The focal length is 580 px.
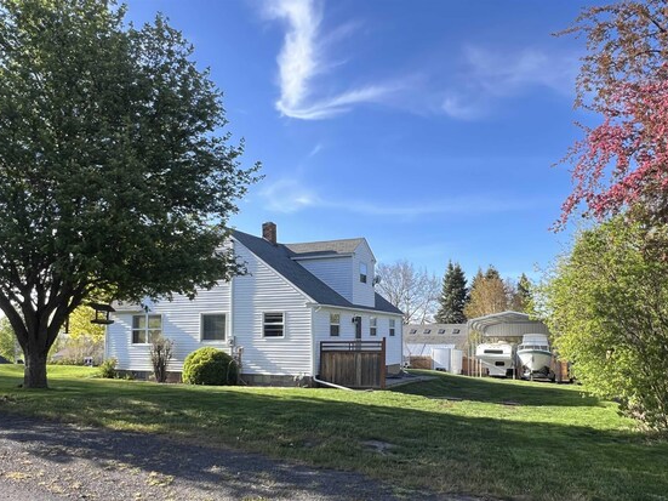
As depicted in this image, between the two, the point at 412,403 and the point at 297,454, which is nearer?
the point at 297,454

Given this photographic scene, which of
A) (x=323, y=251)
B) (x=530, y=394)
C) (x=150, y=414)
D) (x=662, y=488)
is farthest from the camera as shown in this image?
(x=323, y=251)

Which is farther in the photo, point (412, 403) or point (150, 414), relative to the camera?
point (412, 403)

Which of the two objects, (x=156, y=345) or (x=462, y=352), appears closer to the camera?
(x=156, y=345)

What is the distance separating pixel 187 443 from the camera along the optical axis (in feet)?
24.1

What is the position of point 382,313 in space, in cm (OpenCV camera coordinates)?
(219, 284, 2592)

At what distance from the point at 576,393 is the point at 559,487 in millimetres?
17281

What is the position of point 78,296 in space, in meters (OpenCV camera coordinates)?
(-5.73, 1.03, 13.15)

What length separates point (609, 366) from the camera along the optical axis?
8.88 m

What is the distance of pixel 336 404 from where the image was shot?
11700 mm

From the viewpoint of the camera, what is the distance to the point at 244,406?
1064 cm

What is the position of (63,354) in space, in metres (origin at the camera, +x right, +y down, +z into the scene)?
(-17.79, 6.87, 38.68)

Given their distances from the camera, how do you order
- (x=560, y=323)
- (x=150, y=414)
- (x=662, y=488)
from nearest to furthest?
1. (x=662, y=488)
2. (x=150, y=414)
3. (x=560, y=323)

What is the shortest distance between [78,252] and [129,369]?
1414 centimetres

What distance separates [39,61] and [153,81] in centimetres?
206

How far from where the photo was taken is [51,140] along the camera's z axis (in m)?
10.7

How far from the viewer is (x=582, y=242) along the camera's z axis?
1108 cm

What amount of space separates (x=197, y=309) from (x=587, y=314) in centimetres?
1597

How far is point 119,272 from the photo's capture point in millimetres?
10651

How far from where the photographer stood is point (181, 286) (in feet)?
39.8

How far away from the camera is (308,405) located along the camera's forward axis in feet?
36.9

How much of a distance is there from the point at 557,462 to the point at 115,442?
537 cm

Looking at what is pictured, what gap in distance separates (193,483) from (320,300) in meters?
15.0
